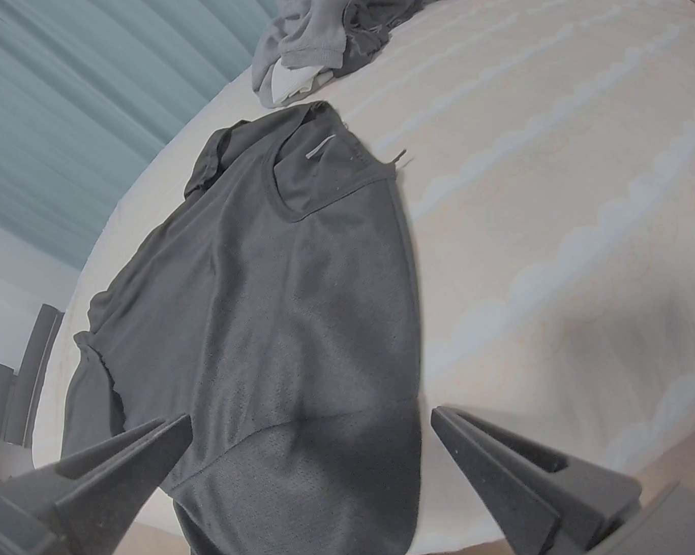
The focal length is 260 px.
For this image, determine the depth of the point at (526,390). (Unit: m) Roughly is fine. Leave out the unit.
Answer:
0.09
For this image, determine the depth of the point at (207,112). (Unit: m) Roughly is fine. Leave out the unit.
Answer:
0.78
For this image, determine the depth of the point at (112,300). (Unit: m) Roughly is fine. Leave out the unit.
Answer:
0.33
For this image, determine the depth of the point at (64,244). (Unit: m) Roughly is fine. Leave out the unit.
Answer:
1.49
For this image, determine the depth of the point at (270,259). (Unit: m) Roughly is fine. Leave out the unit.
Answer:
0.19
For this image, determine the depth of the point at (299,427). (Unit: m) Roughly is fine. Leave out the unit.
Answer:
0.11
